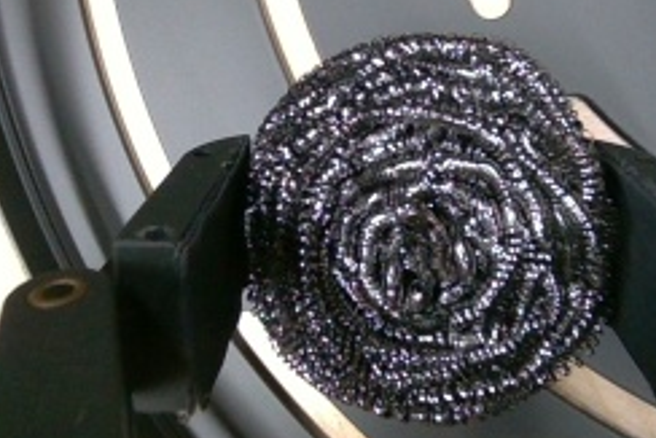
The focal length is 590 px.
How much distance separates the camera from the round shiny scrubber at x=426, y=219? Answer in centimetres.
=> 7 centimetres
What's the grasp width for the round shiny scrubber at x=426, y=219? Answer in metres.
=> 0.05 metres
